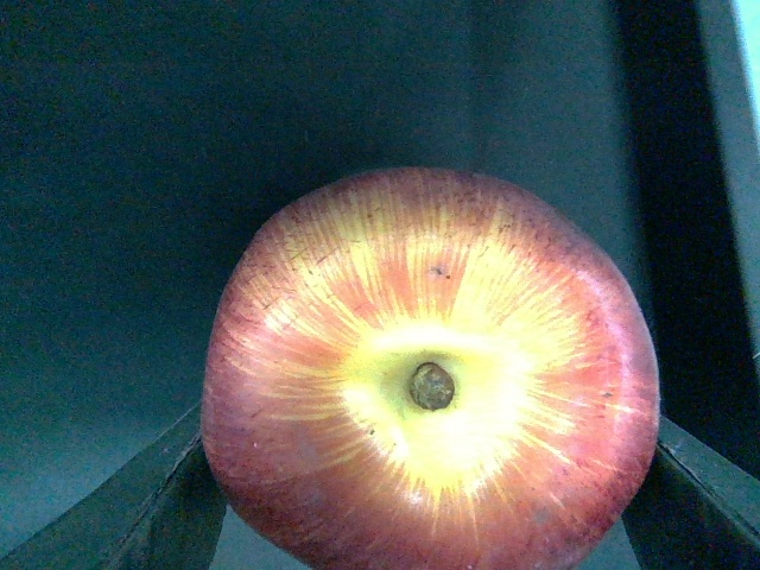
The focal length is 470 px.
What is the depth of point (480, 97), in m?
0.330
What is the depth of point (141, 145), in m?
0.292
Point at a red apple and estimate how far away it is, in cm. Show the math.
Pixel: (430, 378)
Edge pixels: (207, 369), (656, 369)
Size in the image = 656 - 207 = 449 px
True size: about 6.7 cm
Distance = focal length * true size / size in the image = 470 * 6.7 / 449 = 7.0 cm
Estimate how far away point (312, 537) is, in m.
0.064
